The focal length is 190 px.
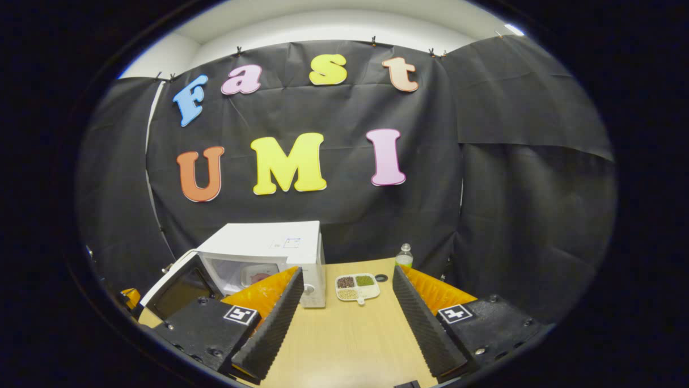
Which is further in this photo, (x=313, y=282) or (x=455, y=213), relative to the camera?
(x=455, y=213)

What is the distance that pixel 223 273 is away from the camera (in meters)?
0.481

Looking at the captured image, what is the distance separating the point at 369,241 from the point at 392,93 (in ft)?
2.883

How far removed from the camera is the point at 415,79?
2.480 ft

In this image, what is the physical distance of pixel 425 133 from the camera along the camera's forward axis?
2.677 ft

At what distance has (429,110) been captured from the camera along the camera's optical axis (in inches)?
31.22

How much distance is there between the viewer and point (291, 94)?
2.414ft

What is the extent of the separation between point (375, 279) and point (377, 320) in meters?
0.222

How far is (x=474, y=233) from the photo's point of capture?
2.600ft

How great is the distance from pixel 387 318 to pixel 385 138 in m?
0.840

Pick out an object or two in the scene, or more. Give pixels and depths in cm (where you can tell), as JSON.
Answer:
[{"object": "table", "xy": [345, 342]}, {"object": "microwave", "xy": [271, 245], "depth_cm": 50.5}, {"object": "bottle", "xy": [404, 256], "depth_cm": 54.8}]

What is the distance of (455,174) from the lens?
0.857 meters

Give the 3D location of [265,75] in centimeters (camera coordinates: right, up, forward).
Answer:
(-40.7, 70.3, 67.5)

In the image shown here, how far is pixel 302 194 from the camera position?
2.752 feet

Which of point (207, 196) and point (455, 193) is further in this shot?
point (455, 193)

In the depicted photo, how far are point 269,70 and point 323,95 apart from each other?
0.354 m

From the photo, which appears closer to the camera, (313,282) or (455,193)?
(313,282)

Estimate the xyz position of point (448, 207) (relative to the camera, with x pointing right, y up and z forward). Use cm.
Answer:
(58.7, -8.4, 89.2)
